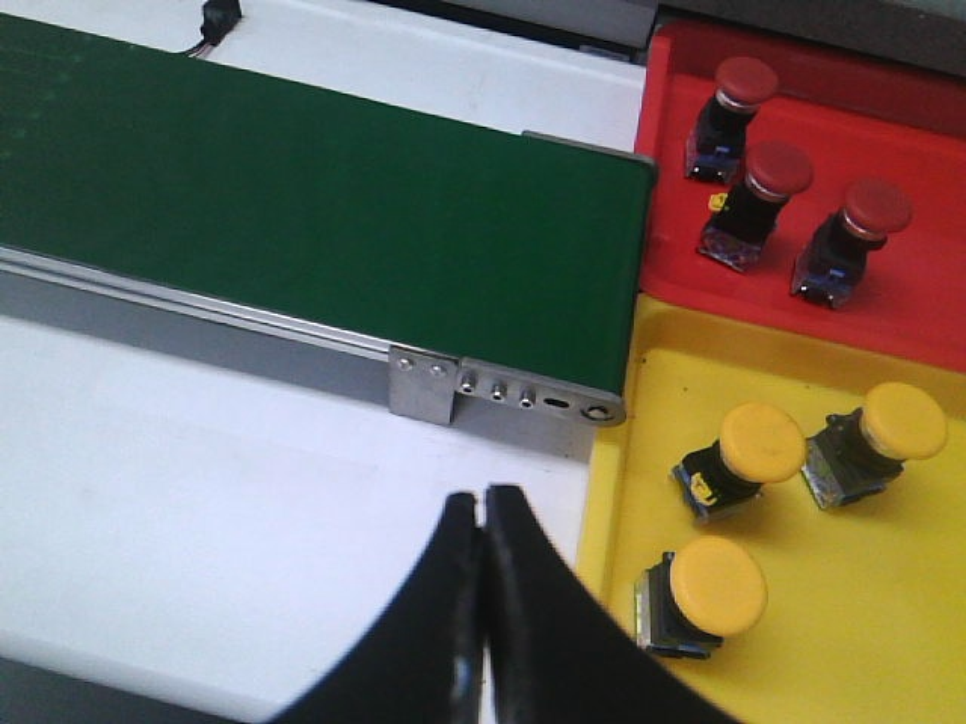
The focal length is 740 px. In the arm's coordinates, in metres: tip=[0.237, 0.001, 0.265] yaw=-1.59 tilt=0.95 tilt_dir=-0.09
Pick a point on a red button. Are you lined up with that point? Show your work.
Red button: at (746, 79)
Where the gripper would land if lowered straight down: below the picture
Gap right in the picture ≈ 0.172 m
Gap up in the picture ≈ 0.343 m
Picture right, in the arm's axes = (cos(yaw), sin(yaw)) = (cos(-1.59), sin(-1.59)) = (-0.019, -1.000)
Picture up, in the arm's axes = (-sin(yaw), cos(yaw)) = (1.000, -0.019)
Move = gap right × picture right + gap up × picture up = 0.172 × (-0.019, -1.000) + 0.343 × (1.000, -0.019) = (0.340, -0.179) m
New position = tip + move = (0.237, 0.001) + (0.340, -0.179) = (0.577, -0.178) m
Distance to move = √(0.340² + (-0.179)²) = 0.384 m
Lined up (within 0.02 m)? 0.384 ≥ 0.02, so no
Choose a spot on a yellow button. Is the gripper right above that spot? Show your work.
Yellow button: at (719, 589)
Where the gripper would land if lowered straight down: below the picture
Gap right in the picture ≈ 0.104 m
Gap up in the picture ≈ 0.044 m
Picture right, in the arm's axes = (cos(yaw), sin(yaw)) = (cos(-1.59), sin(-1.59)) = (-0.019, -1.000)
Picture up, in the arm's axes = (-sin(yaw), cos(yaw)) = (1.000, -0.019)
Move = gap right × picture right + gap up × picture up = 0.104 × (-0.019, -1.000) + 0.044 × (1.000, -0.019) = (0.042, -0.105) m
New position = tip + move = (0.237, 0.001) + (0.042, -0.105) = (0.279, -0.104) m
Distance to move = √(0.042² + (-0.105)²) = 0.113 m
Lined up (within 0.02 m)? 0.113 ≥ 0.02, so no
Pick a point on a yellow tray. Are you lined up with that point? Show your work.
Yellow tray: at (861, 634)
Where the gripper would land if lowered straight down: below the picture
Gap right in the picture ≈ 0.200 m
Gap up in the picture ≈ 0.046 m
Picture right, in the arm's axes = (cos(yaw), sin(yaw)) = (cos(-1.59), sin(-1.59)) = (-0.019, -1.000)
Picture up, in the arm's axes = (-sin(yaw), cos(yaw)) = (1.000, -0.019)
Move = gap right × picture right + gap up × picture up = 0.200 × (-0.019, -1.000) + 0.046 × (1.000, -0.019) = (0.042, -0.201) m
New position = tip + move = (0.237, 0.001) + (0.042, -0.201) = (0.279, -0.200) m
Distance to move = √(0.042² + (-0.201)²) = 0.205 m
Lined up (within 0.02 m)? 0.205 ≥ 0.02, so no
